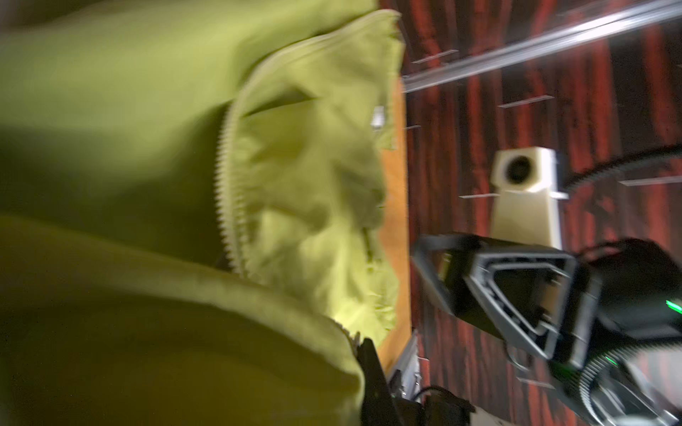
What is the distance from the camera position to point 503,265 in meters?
0.136

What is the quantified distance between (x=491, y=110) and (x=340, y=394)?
0.792 metres

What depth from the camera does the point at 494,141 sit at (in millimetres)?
664

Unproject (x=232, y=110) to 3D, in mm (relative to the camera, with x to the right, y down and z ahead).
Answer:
(-67, -56, 133)

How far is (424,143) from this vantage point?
0.747 metres

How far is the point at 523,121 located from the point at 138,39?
78.7cm

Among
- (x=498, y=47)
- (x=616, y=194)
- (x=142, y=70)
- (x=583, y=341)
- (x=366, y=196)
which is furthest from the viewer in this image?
(x=498, y=47)

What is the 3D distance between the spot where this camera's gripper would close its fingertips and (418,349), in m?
0.737

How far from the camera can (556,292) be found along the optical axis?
15.0 centimetres

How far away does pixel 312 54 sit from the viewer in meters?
0.205

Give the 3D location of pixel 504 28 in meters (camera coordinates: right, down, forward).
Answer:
(0.372, -0.431, 0.584)

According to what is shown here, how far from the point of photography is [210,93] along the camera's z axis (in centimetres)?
12.3

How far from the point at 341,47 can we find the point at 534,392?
2.722ft

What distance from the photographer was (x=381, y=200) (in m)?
0.326

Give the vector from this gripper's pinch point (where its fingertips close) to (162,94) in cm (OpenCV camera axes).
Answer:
(-7.7, -9.8, 0.4)

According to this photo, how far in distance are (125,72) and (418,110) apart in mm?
786

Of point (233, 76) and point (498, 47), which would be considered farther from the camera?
point (498, 47)

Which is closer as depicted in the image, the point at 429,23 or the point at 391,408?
the point at 391,408

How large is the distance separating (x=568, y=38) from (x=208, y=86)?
0.848 meters

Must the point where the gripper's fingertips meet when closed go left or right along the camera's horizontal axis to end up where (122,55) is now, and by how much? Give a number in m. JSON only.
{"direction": "left", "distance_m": 0.079}

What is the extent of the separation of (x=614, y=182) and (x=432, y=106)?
0.473 m

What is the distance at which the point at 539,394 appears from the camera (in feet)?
1.972

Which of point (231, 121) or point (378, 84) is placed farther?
point (378, 84)

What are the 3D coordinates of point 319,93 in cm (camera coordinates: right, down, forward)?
(-2.9, -10.3, 21.3)

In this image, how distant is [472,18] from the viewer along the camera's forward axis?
55.0 cm

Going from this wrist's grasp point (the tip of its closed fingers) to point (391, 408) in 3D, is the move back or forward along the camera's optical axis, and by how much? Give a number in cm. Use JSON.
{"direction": "back", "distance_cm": 3.1}

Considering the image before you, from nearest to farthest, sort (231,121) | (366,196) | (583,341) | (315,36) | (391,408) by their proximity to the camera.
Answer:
(391,408) < (231,121) < (583,341) < (315,36) < (366,196)
